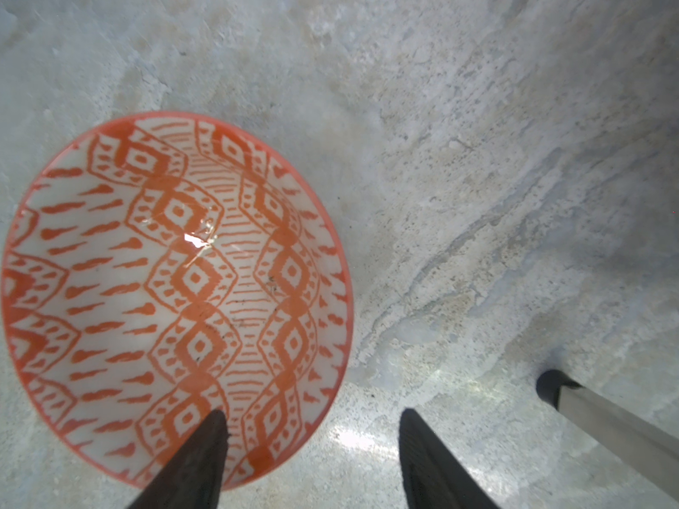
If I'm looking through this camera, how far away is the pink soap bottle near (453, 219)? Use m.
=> no pink soap bottle visible
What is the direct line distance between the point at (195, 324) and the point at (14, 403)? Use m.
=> 0.127
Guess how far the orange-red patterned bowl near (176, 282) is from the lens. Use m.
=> 0.130
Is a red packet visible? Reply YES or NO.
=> NO
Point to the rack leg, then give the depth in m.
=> (618, 423), 0.113 metres
